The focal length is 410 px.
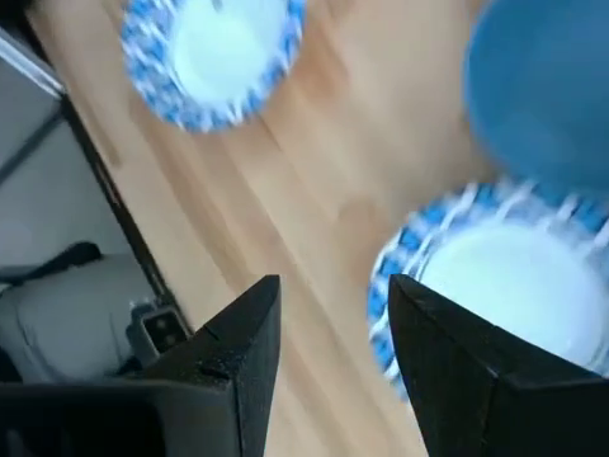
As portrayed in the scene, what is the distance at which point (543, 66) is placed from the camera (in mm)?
279

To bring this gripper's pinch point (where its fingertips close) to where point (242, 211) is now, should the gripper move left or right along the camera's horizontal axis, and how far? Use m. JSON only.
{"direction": "left", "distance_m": 0.069}

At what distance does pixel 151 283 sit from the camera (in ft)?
1.441

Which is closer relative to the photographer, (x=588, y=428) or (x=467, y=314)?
(x=588, y=428)

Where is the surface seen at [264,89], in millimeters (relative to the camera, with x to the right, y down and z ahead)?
(-32, -110, 328)

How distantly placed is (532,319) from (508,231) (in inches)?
2.59

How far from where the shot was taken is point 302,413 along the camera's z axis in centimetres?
37.9

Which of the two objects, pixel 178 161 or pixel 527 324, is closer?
pixel 527 324

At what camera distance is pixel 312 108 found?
358mm

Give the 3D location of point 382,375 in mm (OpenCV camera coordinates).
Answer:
(65, 123, 347)

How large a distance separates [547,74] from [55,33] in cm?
52.2

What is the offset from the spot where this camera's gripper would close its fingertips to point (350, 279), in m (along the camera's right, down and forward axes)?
(0.029, 0.025, 0.244)

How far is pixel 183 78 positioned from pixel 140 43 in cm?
4.9

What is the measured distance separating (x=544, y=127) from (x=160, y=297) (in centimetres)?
37.6

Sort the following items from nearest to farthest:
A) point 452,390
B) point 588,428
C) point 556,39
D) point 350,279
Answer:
point 588,428 < point 452,390 < point 556,39 < point 350,279

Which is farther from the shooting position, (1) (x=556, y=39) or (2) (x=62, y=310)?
(2) (x=62, y=310)

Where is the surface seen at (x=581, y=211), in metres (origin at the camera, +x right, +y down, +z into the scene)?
(0.167, -0.010, 0.247)

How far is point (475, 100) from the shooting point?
0.795ft

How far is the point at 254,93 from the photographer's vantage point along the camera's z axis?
33.4 centimetres

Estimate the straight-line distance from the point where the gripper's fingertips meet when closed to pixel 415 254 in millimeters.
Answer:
212

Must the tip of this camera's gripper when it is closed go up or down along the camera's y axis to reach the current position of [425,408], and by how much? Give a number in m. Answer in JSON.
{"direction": "down", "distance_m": 0.018}

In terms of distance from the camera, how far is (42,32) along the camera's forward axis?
0.496 m

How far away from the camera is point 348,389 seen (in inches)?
14.16

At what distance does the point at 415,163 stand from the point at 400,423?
0.215 metres

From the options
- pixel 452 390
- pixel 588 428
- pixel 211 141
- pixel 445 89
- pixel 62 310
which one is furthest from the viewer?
pixel 62 310

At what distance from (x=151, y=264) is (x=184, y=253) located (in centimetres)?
4.6

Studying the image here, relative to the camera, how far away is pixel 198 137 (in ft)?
1.344
